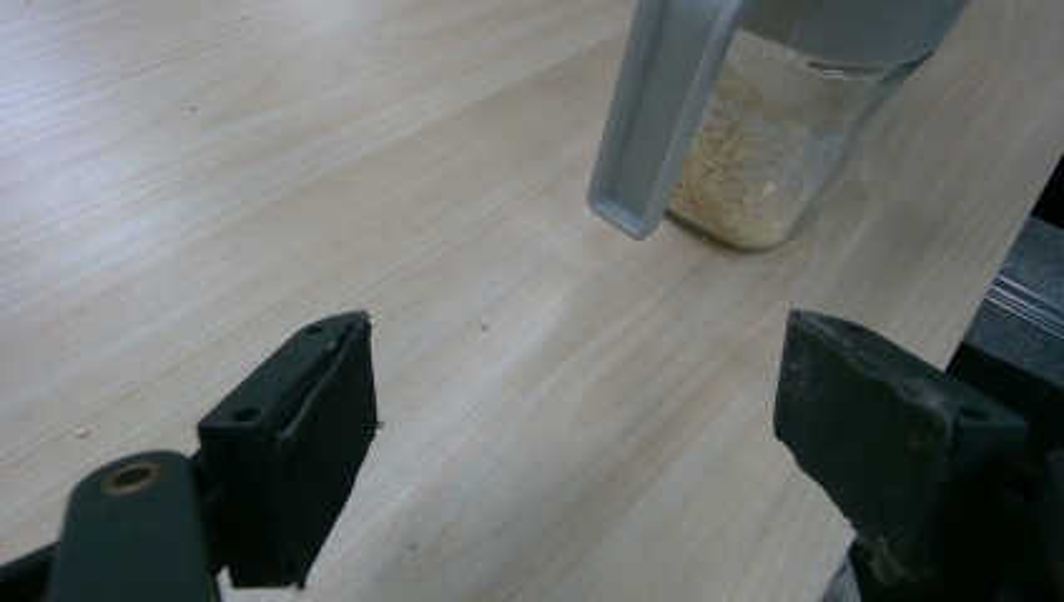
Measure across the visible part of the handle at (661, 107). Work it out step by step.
Actual size ≈ 2.1 cm
Edges: (615, 89), (697, 122)
Apparent size = sqrt((697 - 615)^2 + (122 - 89)^2) = 88 px
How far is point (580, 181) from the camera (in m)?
0.200
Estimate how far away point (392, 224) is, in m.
0.179
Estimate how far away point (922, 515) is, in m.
0.063
